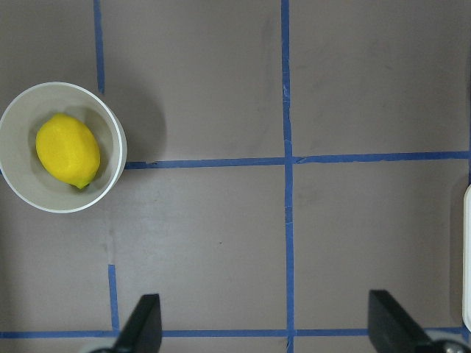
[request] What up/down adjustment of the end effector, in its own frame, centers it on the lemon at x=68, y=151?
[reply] up 6.0 cm
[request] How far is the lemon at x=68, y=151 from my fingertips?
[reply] 33.5 cm
